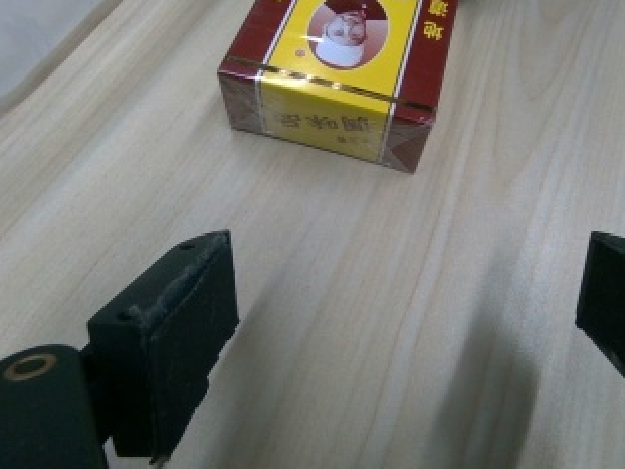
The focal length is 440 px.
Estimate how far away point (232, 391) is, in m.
0.103
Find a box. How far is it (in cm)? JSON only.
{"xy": [332, 67], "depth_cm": 11.7}
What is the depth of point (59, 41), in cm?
14.0
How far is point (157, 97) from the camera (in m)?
0.137
